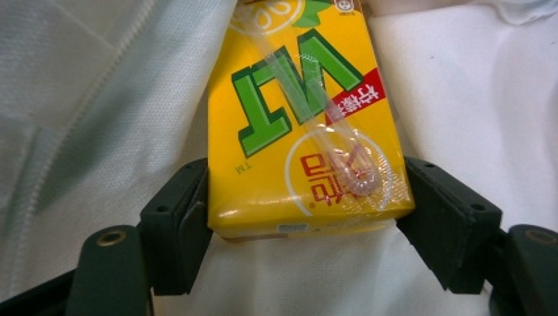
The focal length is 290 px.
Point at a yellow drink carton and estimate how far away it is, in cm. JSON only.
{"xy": [282, 196], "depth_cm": 7.6}
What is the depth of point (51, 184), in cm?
7.1
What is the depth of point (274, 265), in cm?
11.3
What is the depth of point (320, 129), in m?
0.083
